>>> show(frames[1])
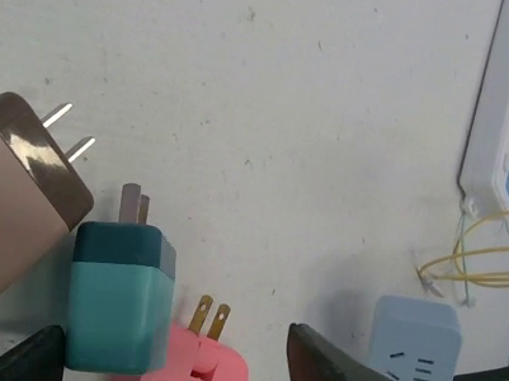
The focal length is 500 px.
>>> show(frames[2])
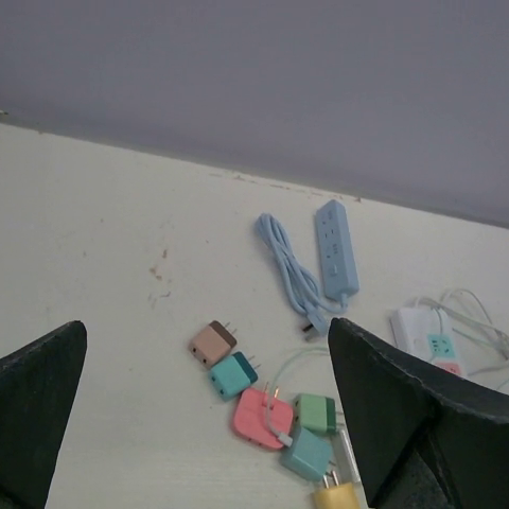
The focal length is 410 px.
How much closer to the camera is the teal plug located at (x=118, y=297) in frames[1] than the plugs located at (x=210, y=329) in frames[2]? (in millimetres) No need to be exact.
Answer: 357 millimetres
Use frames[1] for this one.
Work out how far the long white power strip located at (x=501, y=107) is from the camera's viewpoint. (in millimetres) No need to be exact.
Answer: 449 millimetres
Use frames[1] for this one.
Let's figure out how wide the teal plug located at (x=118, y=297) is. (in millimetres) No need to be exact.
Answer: 33 millimetres
